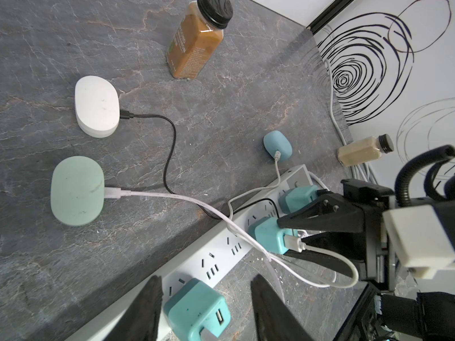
**Question:** Looking at this photo, what's the depth of the white power strip at (202, 267), in millimeters?
**Answer:** Maybe 211 mm.

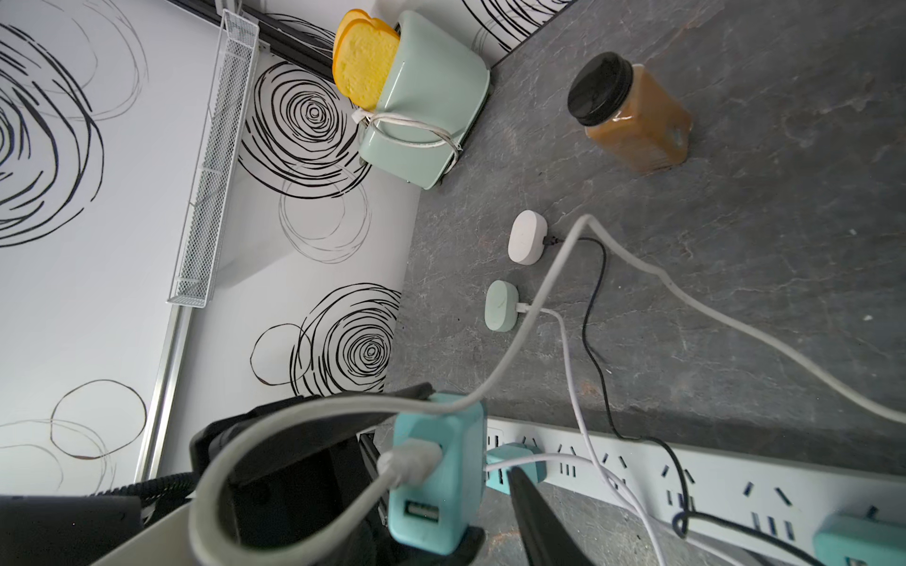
**Question:** Looking at this photo, what's the depth of the long white power strip at (736, 470), in millimeters?
**Answer:** Maybe 183 mm.

